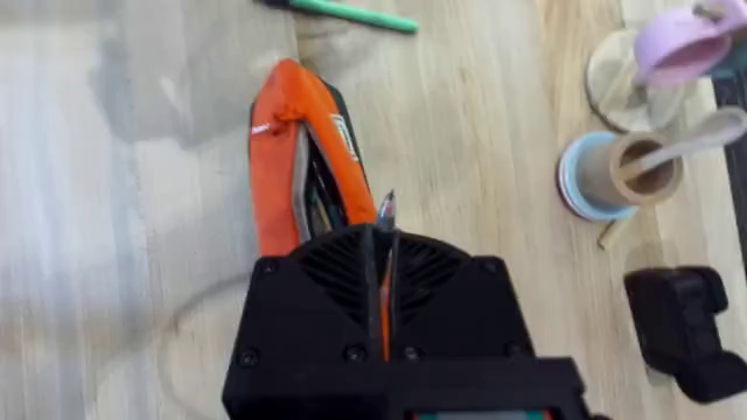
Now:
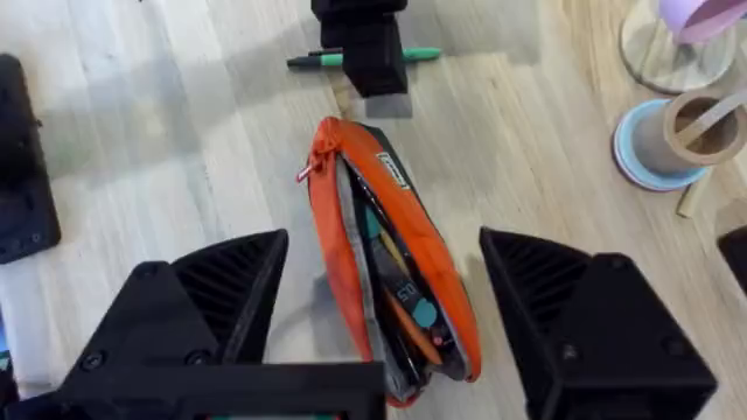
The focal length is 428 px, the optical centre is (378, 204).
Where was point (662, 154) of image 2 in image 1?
[602, 184]
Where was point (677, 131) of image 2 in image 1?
[621, 166]
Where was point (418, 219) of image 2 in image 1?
[363, 192]
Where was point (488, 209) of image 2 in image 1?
[430, 197]
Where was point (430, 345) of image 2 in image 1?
hidden
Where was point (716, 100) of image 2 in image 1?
[659, 146]
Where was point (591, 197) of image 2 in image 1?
[527, 211]
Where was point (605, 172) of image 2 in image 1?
[545, 190]
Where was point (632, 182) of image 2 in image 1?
[567, 206]
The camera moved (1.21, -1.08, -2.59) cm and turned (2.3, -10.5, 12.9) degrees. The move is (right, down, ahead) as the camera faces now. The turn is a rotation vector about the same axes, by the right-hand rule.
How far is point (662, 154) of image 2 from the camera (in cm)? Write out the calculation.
Match in image 1: (602, 184)
Lens distortion: small
Without the rotation = (602, 184) rotated by (-2.3, 10.5, -12.9) degrees = (702, 135)
Disparity in x = 702 - 662 = 40 px
Pixels from centre = 702 - 378 = 324 px
Depth = (focal length × move right - pixels from centre × move ahead) / disparity = (428 × 1.21 - 324 × (-2.59)) / 40 = (517.88 - (-839.16)) / 40 = 1357.04 / 40 = 33.9 cm
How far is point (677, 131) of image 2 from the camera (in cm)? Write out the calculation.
Match in image 1: (621, 166)
Lens distortion: small
Without the rotation = (621, 166) rotated by (-2.3, 10.5, -12.9) degrees = (720, 110)
Disparity in x = 720 - 677 = 43 px
Pixels from centre = 720 - 378 = 342 px
Depth = (focal length × move right - pixels from centre × move ahead) / disparity = (428 × 1.21 - 342 × (-2.59)) / 43 = (517.88 - (-885.78)) / 43 = 1403.66 / 43 = 32.6 cm
